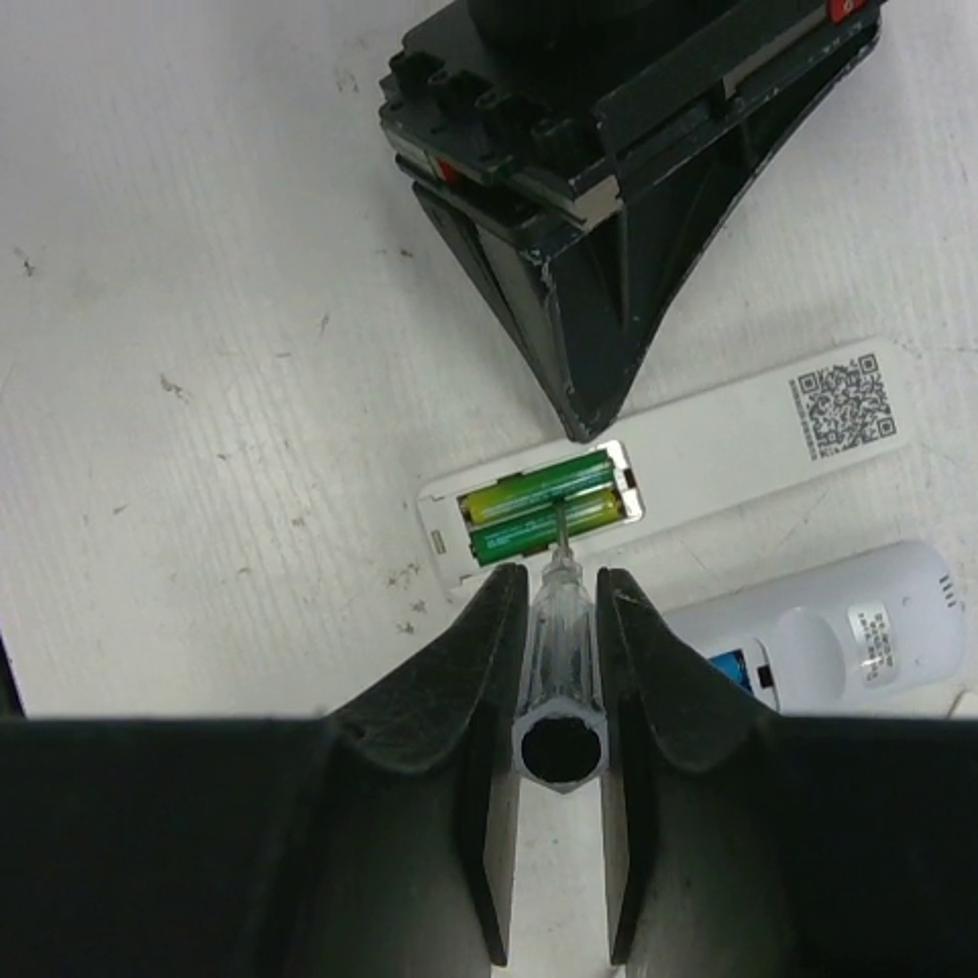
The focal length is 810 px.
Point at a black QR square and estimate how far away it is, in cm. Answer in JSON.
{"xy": [846, 408], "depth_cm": 24.3}
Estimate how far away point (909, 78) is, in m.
0.258
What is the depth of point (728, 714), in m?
0.081
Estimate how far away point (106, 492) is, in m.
0.235
